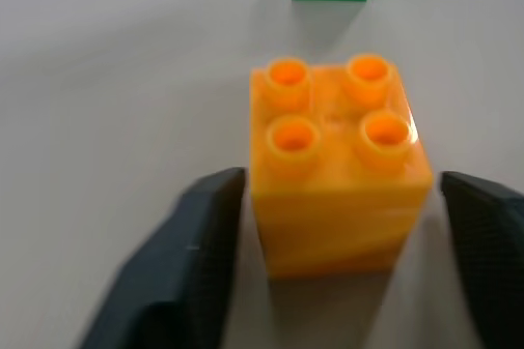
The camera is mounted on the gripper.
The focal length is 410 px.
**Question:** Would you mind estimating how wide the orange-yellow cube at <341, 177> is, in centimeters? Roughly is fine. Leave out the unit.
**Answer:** 3

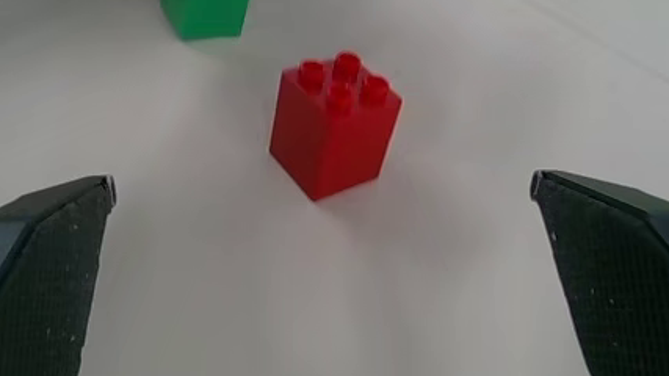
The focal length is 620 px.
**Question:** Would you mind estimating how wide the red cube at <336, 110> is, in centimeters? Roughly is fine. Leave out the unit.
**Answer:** 4

